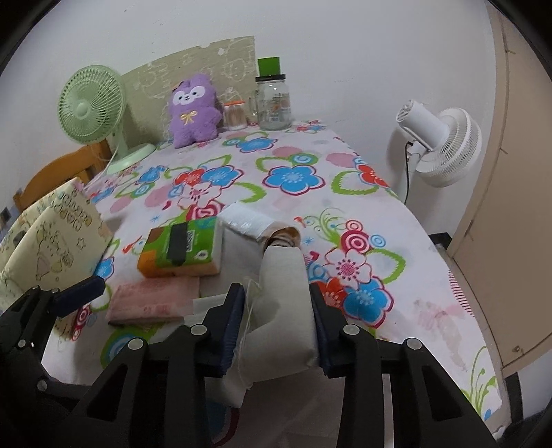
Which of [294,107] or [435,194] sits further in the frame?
[435,194]

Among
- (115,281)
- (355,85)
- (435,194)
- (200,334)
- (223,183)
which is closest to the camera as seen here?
(200,334)

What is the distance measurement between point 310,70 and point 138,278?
2.131 feet

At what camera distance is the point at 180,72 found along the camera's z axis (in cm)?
44.1

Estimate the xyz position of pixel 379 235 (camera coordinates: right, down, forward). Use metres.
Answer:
(0.099, 0.000, 0.183)

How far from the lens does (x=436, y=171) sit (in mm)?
445

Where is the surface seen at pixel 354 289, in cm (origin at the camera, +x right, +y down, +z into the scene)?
(5.9, 4.0, 14.5)

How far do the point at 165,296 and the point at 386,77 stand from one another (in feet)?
2.582

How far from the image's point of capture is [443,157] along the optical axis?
418mm

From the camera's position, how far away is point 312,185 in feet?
0.846

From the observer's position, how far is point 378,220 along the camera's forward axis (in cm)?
19.9

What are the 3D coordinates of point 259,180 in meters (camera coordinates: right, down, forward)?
(-0.020, -0.074, 0.279)

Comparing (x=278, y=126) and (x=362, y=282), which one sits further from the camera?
(x=278, y=126)

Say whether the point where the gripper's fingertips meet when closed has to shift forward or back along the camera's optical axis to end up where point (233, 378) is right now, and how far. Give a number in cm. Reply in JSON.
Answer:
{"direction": "back", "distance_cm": 4.6}

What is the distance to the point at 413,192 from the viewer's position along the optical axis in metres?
0.783

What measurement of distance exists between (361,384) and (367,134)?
0.746 meters

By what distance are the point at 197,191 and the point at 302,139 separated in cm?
24.5

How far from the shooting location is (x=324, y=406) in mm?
88

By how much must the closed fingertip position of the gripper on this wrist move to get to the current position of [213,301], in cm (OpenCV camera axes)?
(-4.5, 1.1, 1.4)

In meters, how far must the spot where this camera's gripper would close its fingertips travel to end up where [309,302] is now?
0.038

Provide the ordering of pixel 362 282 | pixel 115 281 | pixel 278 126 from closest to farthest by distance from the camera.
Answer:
pixel 362 282
pixel 115 281
pixel 278 126

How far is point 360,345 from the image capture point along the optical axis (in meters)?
0.066

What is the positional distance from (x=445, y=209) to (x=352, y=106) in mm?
772

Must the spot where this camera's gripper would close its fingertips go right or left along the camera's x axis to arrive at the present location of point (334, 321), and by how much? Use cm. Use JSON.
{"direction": "right", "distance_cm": 2.5}

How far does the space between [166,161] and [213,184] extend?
8.59 inches

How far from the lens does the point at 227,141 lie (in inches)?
17.43
